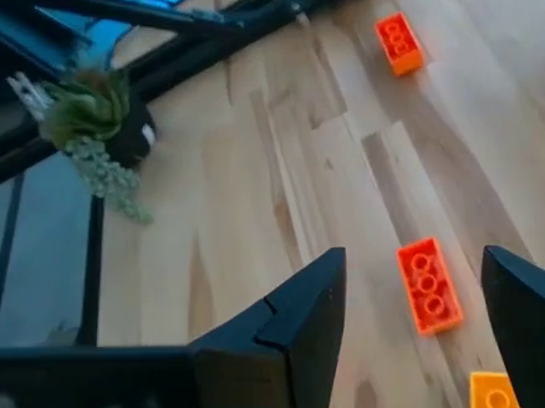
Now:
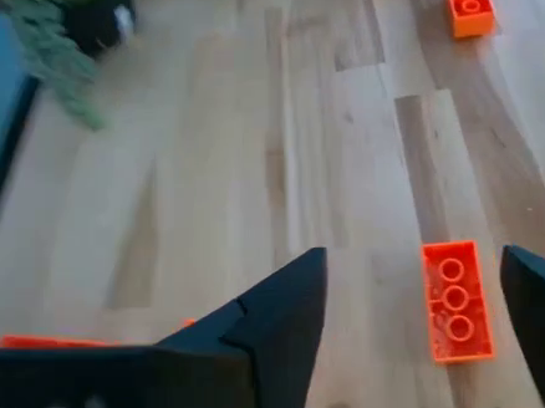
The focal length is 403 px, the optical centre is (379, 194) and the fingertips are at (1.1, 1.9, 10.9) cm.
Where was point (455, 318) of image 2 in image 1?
[430, 298]
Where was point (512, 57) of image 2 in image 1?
[444, 79]
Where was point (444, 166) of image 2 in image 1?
[407, 184]
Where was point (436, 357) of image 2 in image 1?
[421, 330]
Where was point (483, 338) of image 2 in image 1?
[452, 307]
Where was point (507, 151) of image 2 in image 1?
[454, 158]
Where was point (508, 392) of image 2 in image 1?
[483, 345]
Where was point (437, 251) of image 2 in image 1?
[408, 252]
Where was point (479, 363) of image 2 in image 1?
[458, 328]
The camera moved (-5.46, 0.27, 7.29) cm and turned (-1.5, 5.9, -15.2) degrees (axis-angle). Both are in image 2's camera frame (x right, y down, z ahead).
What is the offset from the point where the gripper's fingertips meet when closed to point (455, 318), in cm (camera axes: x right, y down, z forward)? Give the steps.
Same point in image 1: (430, 298)
Lens distortion: small
Without the rotation = (430, 298) rotated by (1.5, -5.9, 15.2) degrees = (361, 291)
Disparity in x = 361 - 455 = -94 px
Pixels from centre = 361 - 379 = -18 px
Depth = (focal length · move right - pixels from centre · move ahead) / disparity = (403 · (-5.46) - (-18) · 7.29) / (-94) = (-2200.38 - (-131.22)) / (-94) = -2069.16 / (-94) = 22.0 cm
Right of the camera = (x - centre x) · depth / focal length = (455 - 379) · 22.0 / 403 = 4.1 cm
Down from the camera = (y - centre y) · depth / focal length = (318 - 194) · 22.0 / 403 = 6.8 cm
Offset = (right, down, depth) - fingertips = (4.1, 6.8, 22.0) - (1.1, 1.9, 10.9) = (3.0, 4.9, 11.1) cm
Would closing now pinch that exact spot? no
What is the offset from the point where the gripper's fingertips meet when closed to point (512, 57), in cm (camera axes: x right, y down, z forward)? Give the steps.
Same point in image 1: (444, 79)
Lens distortion: small
Without the rotation = (444, 79) rotated by (1.5, -5.9, 15.2) degrees = (432, 85)
Disparity in x = 432 - 512 = -80 px
Pixels from centre = 432 - 379 = 53 px
Depth = (focal length · move right - pixels from centre · move ahead) / disparity = (403 · (-5.46) - 53 · 7.29) / (-80) = (-2200.38 - 386.37) / (-80) = -2586.75 / (-80) = 32.3 cm
Right of the camera = (x - centre x) · depth / focal length = (512 - 379) · 32.3 / 403 = 10.7 cm
Down from the camera = (y - centre y) · depth / focal length = (57 - 194) · 32.3 / 403 = -11.0 cm
Offset = (right, down, depth) - fingertips = (10.7, -11.0, 32.3) - (1.1, 1.9, 10.9) = (9.6, -12.9, 21.4) cm
Would closing now pinch that exact spot? no
